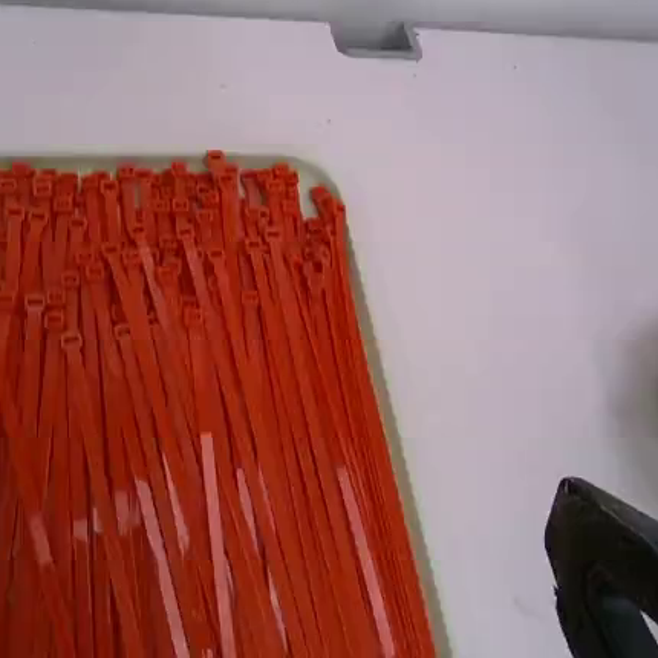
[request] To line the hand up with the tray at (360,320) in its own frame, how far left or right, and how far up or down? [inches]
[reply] It's 2.2 inches right and 3.2 inches down.
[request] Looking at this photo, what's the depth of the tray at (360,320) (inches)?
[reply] I'd estimate 12.8 inches.
